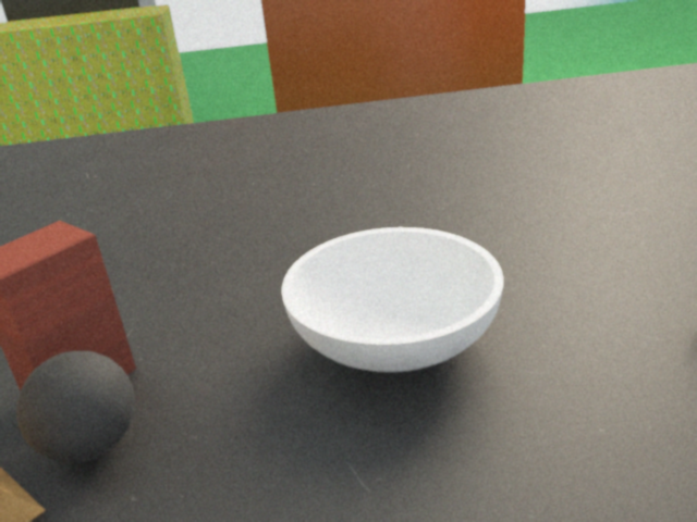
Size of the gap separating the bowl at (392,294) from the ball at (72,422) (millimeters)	68 mm
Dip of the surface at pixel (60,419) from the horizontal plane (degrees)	63°
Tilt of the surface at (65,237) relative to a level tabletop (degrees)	0°
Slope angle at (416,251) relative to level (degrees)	70°
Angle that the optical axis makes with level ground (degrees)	29°
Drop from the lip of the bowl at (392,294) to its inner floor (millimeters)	31 mm
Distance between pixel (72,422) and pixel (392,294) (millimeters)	158 mm
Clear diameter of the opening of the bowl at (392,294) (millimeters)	89 mm
